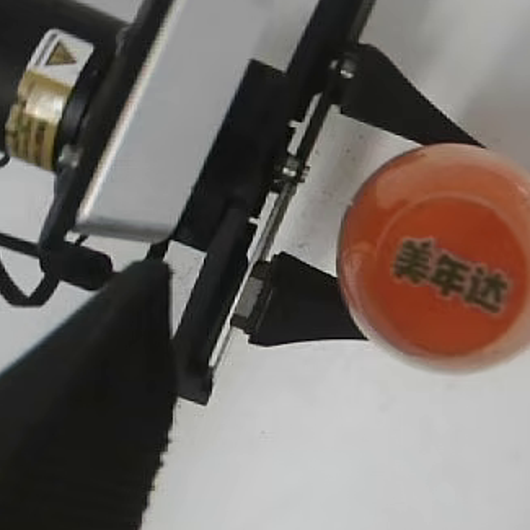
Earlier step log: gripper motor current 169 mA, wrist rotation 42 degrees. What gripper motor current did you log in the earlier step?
169 mA

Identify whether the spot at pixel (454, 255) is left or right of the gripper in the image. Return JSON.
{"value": "right"}

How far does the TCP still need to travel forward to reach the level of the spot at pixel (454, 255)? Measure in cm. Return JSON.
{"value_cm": 3.1}

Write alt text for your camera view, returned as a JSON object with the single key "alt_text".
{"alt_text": "A robot gripper with two black fingers beside a round orange object with Chinese characters on it, over a pale surface."}

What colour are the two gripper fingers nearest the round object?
The two gripper fingers are black.

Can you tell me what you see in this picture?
I see a gripper with two dark fingers at a round orange object printed with Chinese characters, above a whitish surface.

